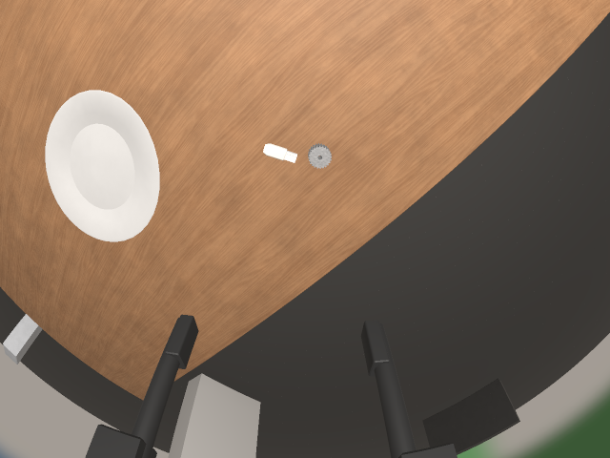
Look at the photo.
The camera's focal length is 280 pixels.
<question>Need depth of the plug at (279, 153) from the camera. Give it in meters. Roughly is fine. Leave out the unit.</question>
<answer>0.35</answer>
<question>Need depth of the gear at (319, 159) from the camera. Give it in meters. Roughly is fine. Leave out the unit.</question>
<answer>0.34</answer>
<question>Need depth of the plate at (102, 166) from the camera. Give it in meters. Roughly is fine. Leave out the unit.</question>
<answer>0.35</answer>
<question>Need depth of pixel (54, 206) from the camera. Give it in meters. Roughly is fine. Leave out the unit.</question>
<answer>0.38</answer>
<question>Need depth of pixel (120, 69) from the camera. Give it in meters. Roughly is fine. Leave out the unit.</question>
<answer>0.29</answer>
